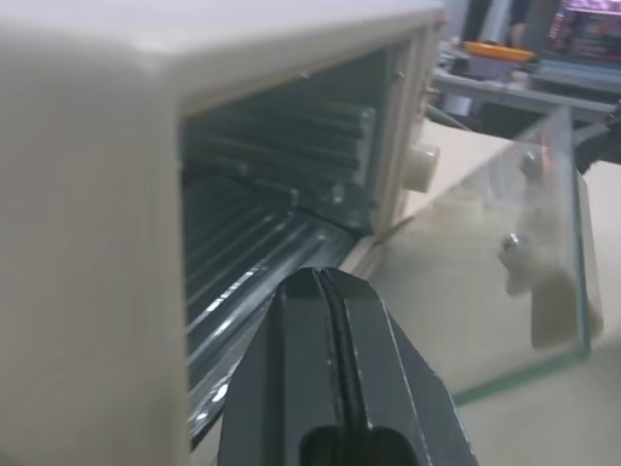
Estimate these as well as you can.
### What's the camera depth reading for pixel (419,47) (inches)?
approximately 11.6 inches

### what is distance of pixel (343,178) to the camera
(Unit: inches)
approximately 13.7 inches

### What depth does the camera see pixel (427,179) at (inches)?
approximately 15.2 inches

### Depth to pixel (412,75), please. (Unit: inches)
approximately 11.9 inches

